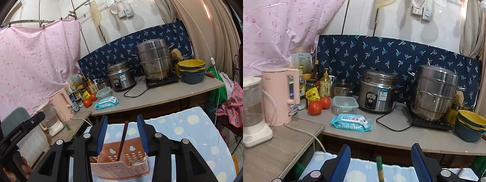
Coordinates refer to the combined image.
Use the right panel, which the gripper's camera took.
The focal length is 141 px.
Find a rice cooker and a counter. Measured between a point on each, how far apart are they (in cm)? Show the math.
Rice cooker: pixel (378, 91), depth ≈ 84.3 cm
Counter: pixel (402, 135), depth ≈ 70.1 cm
Offset in the image plane ≈ 26.9 cm
Depth offset = 84.3 − 70.1 = 14.2 cm
Total distance = √(offset in the image plane² + depth offset²) = √(26.9² + 14.2²) = 30.4 cm
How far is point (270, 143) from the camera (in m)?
0.388
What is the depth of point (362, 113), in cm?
86.7
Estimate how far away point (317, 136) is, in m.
0.572
